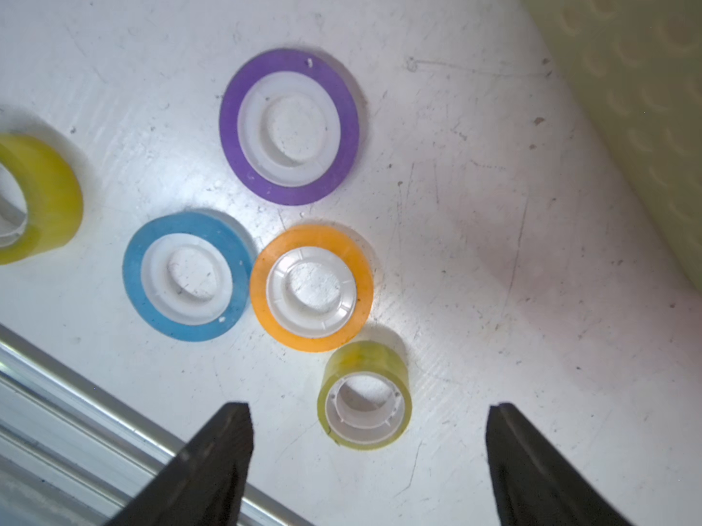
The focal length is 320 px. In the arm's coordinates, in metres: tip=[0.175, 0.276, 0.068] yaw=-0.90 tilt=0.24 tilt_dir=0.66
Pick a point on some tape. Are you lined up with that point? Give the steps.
Tape: at (6, 193)
Where the gripper would land: (378, 319)
Offset right in the image ~ -0.161 m
Offset up in the image ~ 0.056 m
Image right, in the arm's axes = (cos(yaw), sin(yaw)) = (cos(-0.90), sin(-0.90)) = (0.622, -0.783)
Image up, in the arm's axes = (-sin(yaw), cos(yaw)) = (0.783, 0.622)
Move = offset right * image right + offset up * image up = -0.161 * (0.622, -0.783) + 0.056 * (0.783, 0.622) = (-0.056, 0.161) m
Target = tip + move = (0.175, 0.276) + (-0.056, 0.161) = (0.119, 0.437) m
Length of the move = sqrt((-0.056)**2 + 0.161**2) = 0.170 m
Lined up (within 0.02 m)? 0.170 >= 0.02, so no
